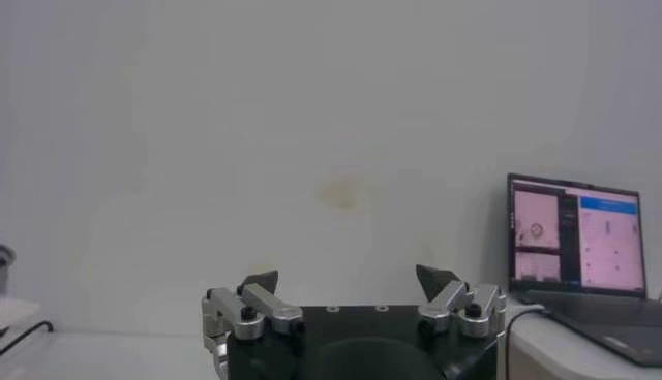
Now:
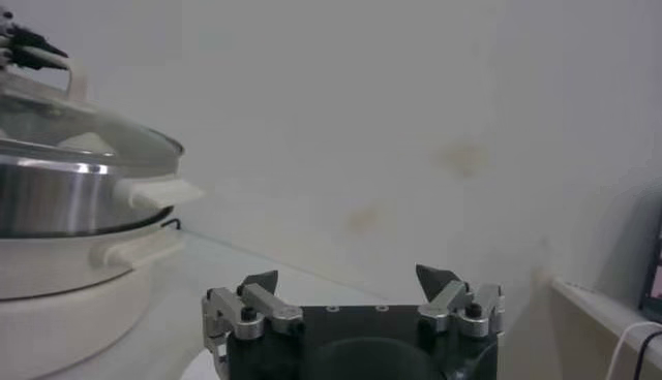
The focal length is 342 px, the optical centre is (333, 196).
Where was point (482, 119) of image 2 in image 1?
[350, 153]
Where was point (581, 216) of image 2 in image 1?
[453, 221]
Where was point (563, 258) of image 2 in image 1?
[447, 262]
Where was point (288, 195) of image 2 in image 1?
[175, 264]
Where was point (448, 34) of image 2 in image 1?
[302, 82]
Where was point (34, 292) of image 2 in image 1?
out of view
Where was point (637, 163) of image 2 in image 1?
[484, 168]
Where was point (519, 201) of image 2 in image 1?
[399, 220]
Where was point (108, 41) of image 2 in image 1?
out of view
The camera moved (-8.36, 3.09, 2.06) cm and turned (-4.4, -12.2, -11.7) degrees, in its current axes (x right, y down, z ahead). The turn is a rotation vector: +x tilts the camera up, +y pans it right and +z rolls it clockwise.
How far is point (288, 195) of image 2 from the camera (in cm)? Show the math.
In image 1: (175, 264)
Lens distortion: small
With the camera's turn undone = (175, 264) rotated by (4.4, 12.2, 11.7) degrees = (250, 210)
Disparity in x = 250 - 288 = -38 px
Pixels from centre = 250 - 333 = -83 px
Depth = (focal length * move right - pixels from centre * move ahead) / disparity = (342 * (-8.36) - (-83) * 2.06) / (-38) = (-2859.12 - (-170.98)) / (-38) = -2688.14 / (-38) = 70.7 cm
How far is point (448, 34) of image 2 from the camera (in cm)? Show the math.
In image 1: (302, 82)
Lens distortion: small
With the camera's turn undone = (302, 82) rotated by (4.4, 12.2, 11.7) degrees = (402, 54)
Disparity in x = 402 - 448 = -46 px
Pixels from centre = 402 - 333 = 69 px
Depth = (focal length * move right - pixels from centre * move ahead) / disparity = (342 * (-8.36) - 69 * 2.06) / (-46) = (-2859.12 - 142.14) / (-46) = -3001.26 / (-46) = 65.2 cm
